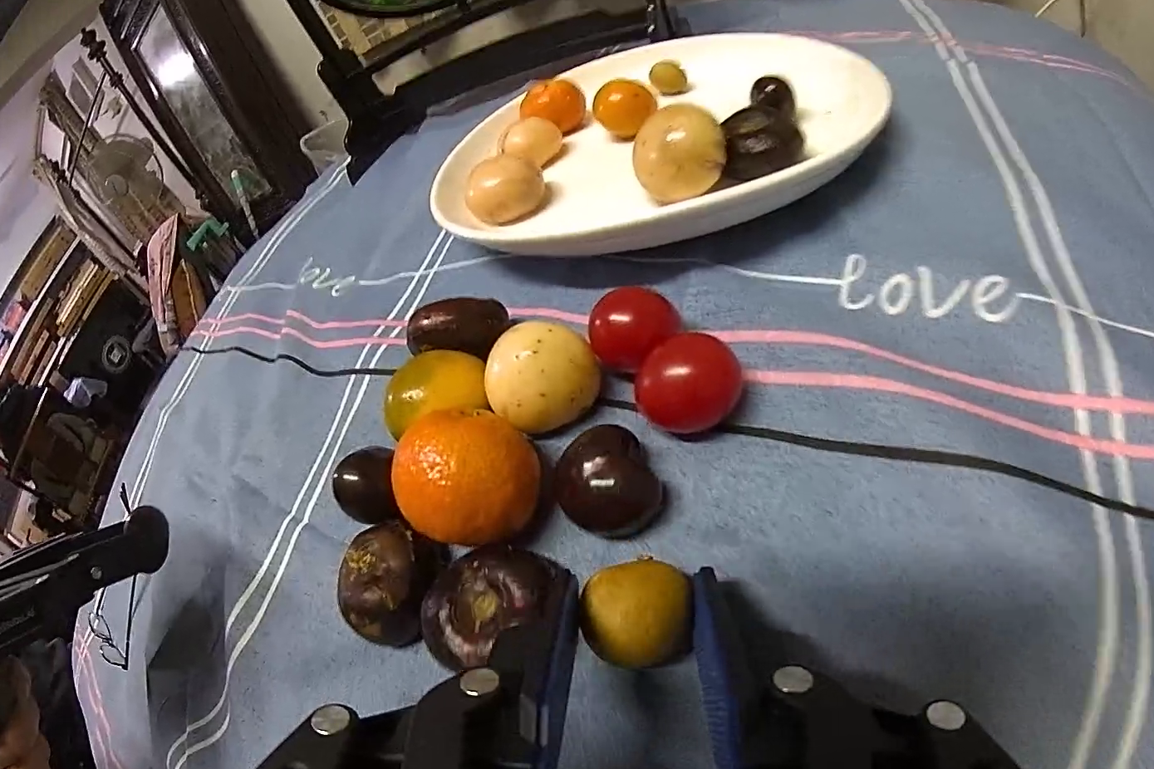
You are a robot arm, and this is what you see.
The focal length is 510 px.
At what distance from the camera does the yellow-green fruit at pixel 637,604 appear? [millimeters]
112 mm

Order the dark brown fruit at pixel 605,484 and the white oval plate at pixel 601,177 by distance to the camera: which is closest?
the dark brown fruit

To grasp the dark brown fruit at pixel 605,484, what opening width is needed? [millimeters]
28 mm

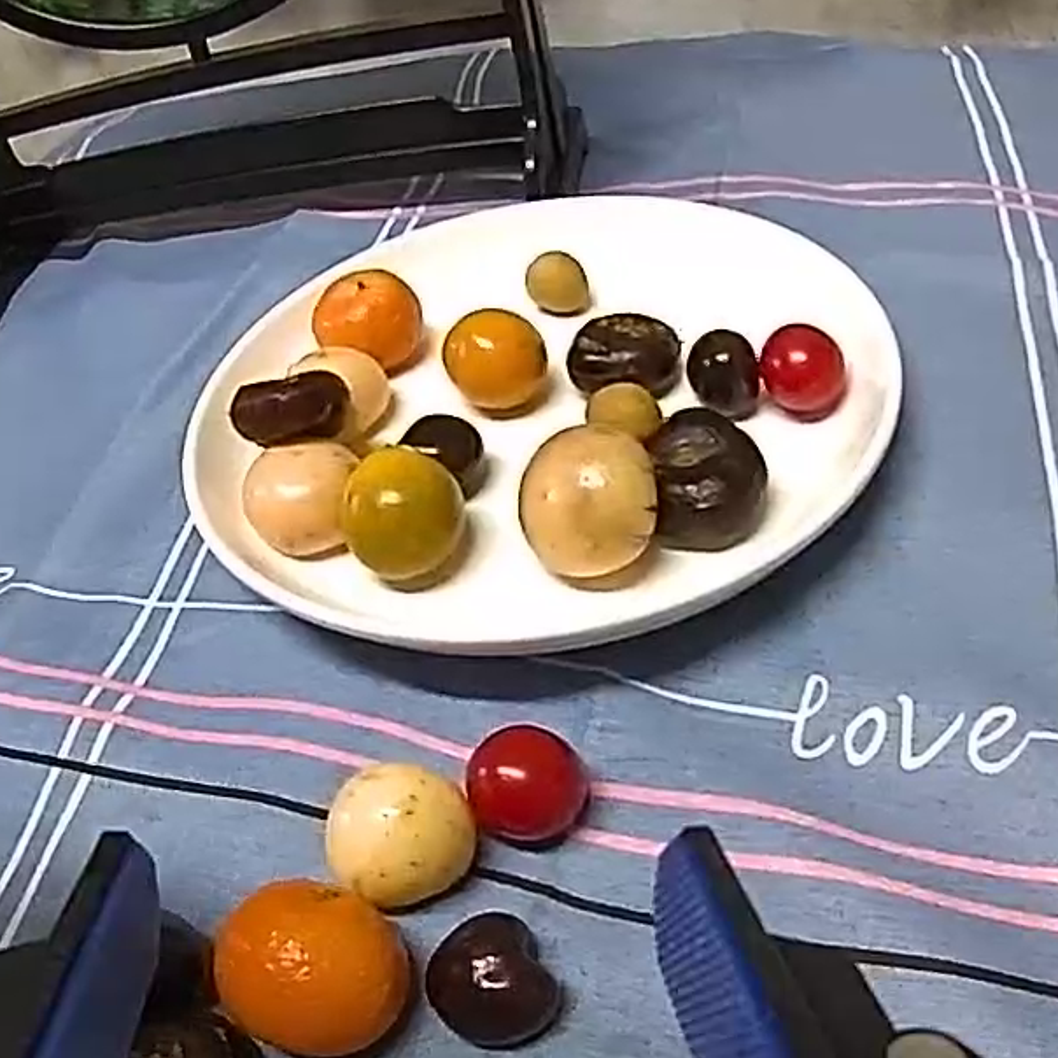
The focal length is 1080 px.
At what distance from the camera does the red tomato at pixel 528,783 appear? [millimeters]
267 mm

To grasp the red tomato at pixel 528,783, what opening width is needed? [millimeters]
31 mm

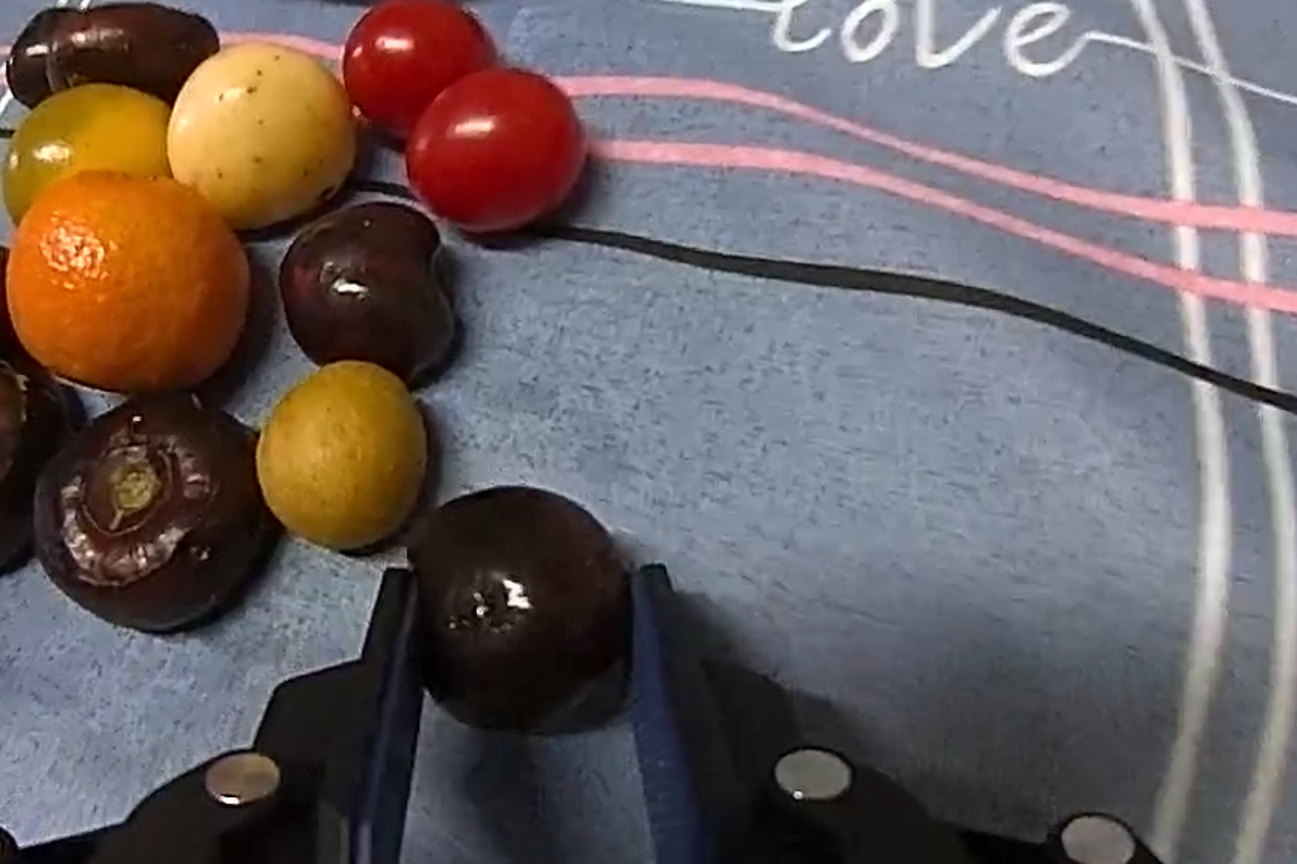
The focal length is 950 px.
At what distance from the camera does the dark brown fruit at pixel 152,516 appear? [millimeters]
141 mm

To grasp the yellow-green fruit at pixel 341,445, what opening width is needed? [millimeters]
26 mm

